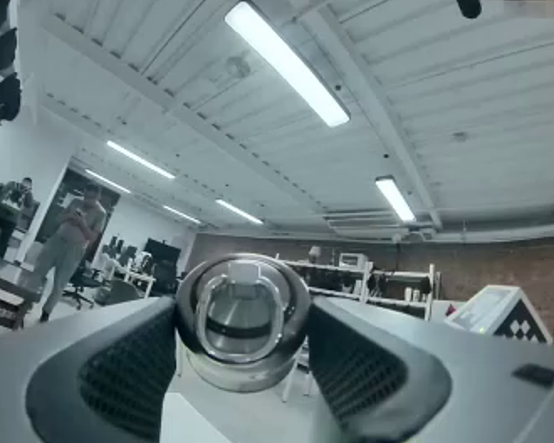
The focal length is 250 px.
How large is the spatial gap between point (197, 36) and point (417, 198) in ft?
11.29

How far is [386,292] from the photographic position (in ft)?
12.97

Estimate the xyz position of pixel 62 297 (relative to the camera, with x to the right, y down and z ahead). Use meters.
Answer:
(-3.144, 1.295, 3.025)

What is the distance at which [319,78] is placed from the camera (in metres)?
1.56

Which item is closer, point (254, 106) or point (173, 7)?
point (173, 7)

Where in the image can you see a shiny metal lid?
(239, 316)

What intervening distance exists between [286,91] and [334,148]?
1023 millimetres

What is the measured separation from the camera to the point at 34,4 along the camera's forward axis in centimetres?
109.2

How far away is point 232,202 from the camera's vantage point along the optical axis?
15.710 ft

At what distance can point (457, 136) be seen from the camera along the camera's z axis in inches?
90.07

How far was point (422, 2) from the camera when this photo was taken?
3.850ft

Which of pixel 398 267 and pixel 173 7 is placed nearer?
pixel 173 7

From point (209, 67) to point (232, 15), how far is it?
99.5 centimetres

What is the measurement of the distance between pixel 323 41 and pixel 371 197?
280.1 centimetres

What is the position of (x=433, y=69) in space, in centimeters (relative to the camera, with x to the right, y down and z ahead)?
(128.7, -113.6, 165.4)

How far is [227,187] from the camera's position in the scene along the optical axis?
15.343 ft

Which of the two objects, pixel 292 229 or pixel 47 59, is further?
pixel 292 229

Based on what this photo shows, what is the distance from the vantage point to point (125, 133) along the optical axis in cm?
351.1
